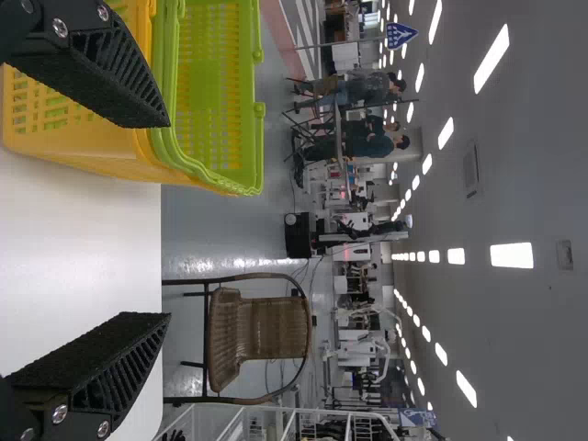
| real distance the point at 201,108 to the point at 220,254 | 7.1 feet |
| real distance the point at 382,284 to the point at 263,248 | 18.1 feet |
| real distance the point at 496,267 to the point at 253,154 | 16.2 feet |
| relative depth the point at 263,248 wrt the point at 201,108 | 10.2 feet |
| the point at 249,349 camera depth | 6.0 feet |
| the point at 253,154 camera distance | 1.8 feet |
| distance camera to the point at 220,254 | 8.7 feet |
